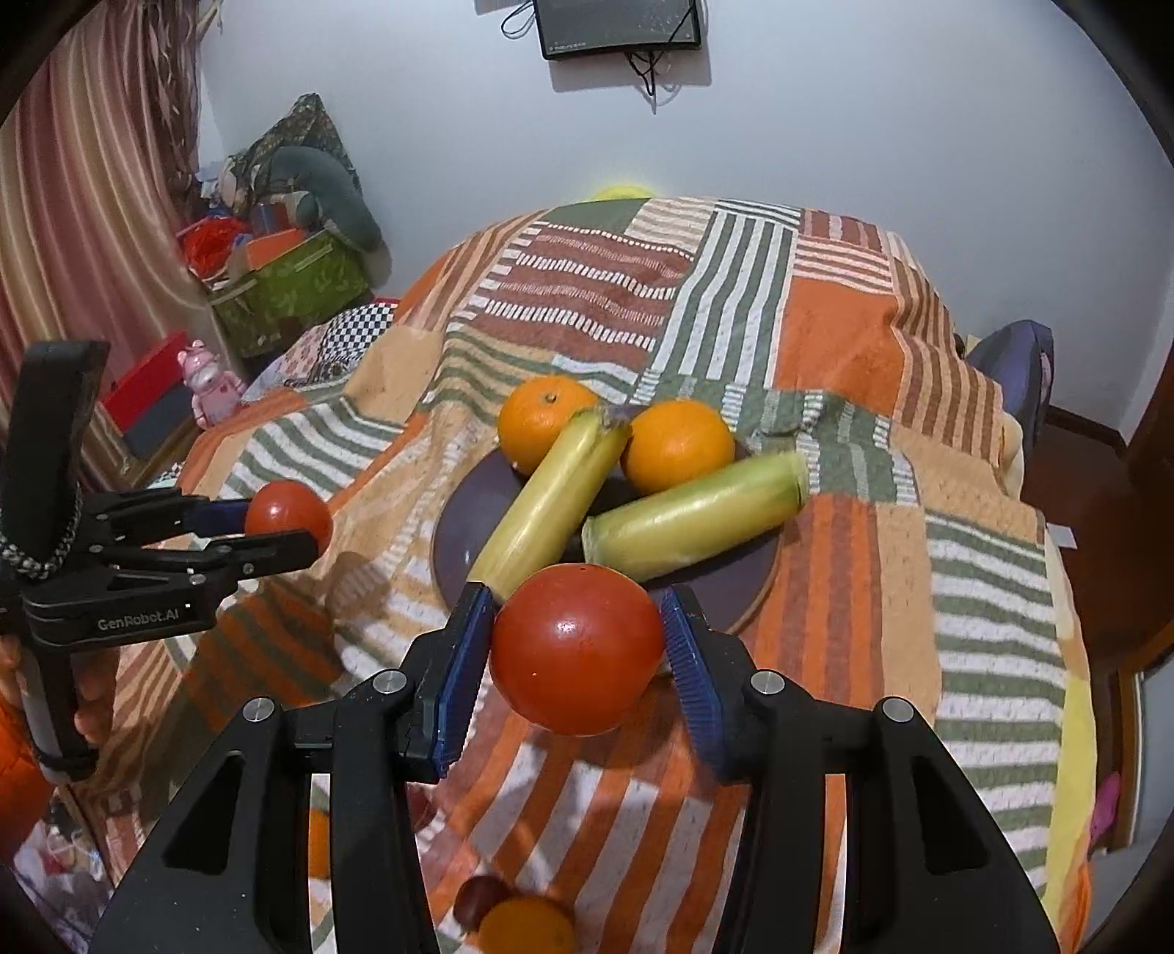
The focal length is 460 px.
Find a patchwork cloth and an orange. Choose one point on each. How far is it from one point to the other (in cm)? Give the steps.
Patchwork cloth: at (919, 584), depth ~ 18.7 cm
Orange: at (540, 405), depth ~ 25.9 cm
Difference in the image plane ~ 22.7 cm
Depth difference = 25.9 - 18.7 = 7.2 cm
Total distance = sqrt(difference in the image plane**2 + depth difference**2) = sqrt(22.7**2 + 7.2**2) = 23.8 cm
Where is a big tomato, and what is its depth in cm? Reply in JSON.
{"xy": [577, 650], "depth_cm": 10.1}
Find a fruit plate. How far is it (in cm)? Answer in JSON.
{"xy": [731, 581], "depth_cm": 20.2}
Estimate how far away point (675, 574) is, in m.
0.22
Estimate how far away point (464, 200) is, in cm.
117.3
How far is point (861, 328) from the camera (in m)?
0.31
